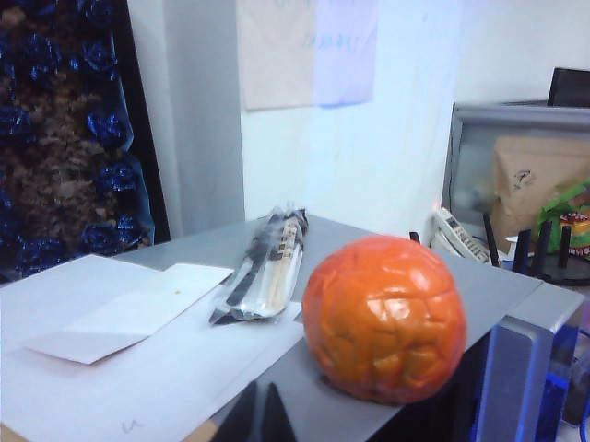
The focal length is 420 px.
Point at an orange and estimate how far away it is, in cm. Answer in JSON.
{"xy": [384, 318], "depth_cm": 16.7}
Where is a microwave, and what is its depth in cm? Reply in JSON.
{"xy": [513, 378], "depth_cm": 27.7}
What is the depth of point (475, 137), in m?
1.11
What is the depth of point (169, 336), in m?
0.24
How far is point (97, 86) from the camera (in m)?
0.53
